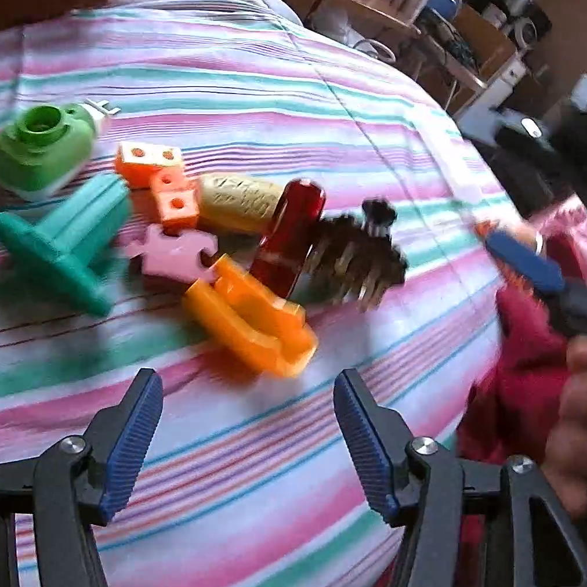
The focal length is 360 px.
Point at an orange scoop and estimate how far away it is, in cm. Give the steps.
Location: (250, 318)
Edges: (208, 283), (306, 364)
Apparent span = √((306 − 208)² + (364 − 283)²) = 127 px
True span ≈ 6.4 cm
Depth = focal length × true span ÷ apparent span = 360 × 6.4 ÷ 127 = 18.1 cm
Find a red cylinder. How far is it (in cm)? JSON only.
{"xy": [292, 237], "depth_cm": 18.9}
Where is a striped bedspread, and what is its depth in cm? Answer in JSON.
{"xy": [255, 66], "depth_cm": 33.4}
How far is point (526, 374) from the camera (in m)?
0.20
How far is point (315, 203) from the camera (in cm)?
19.5
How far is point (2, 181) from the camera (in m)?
0.16
